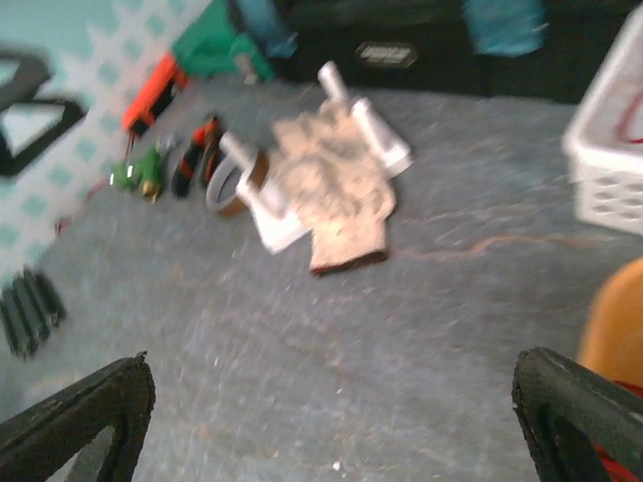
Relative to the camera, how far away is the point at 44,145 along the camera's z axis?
0.912 feet

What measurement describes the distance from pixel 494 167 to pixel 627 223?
10.5 centimetres

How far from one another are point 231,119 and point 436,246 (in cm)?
36.4

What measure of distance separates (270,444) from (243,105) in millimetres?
437

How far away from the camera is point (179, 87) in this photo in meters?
0.680

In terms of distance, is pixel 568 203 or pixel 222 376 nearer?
pixel 568 203

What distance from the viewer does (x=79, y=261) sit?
53.3 centimetres

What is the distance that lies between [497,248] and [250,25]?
1.148ft

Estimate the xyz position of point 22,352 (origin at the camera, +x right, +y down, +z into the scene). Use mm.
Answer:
(-361, 139, 471)

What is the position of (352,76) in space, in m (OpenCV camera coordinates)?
(0.037, -0.180, 0.431)

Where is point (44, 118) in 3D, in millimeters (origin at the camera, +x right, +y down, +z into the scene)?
(-411, -180, 578)

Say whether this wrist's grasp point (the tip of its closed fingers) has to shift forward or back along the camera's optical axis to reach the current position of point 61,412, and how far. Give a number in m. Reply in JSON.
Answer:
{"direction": "back", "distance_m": 0.028}

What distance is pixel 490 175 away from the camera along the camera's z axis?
12.52 inches

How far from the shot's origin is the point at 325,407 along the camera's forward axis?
281 millimetres

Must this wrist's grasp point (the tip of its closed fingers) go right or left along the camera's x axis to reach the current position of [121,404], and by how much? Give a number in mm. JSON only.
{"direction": "left", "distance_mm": 44}

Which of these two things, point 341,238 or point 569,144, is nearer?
point 569,144

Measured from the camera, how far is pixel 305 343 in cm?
31.4

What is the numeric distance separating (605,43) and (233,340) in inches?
14.14

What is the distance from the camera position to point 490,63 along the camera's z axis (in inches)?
12.65

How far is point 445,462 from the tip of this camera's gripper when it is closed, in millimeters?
185

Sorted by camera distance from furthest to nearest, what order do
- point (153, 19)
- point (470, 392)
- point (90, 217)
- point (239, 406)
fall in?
point (153, 19) → point (90, 217) → point (239, 406) → point (470, 392)

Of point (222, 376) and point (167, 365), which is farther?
point (167, 365)

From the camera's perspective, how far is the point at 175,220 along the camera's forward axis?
48.2cm

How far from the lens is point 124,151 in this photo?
0.681 meters

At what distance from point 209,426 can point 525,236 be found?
11.23 inches

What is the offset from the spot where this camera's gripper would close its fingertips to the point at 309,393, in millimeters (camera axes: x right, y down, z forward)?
(-7, 82, 196)

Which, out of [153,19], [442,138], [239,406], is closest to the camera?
[239,406]
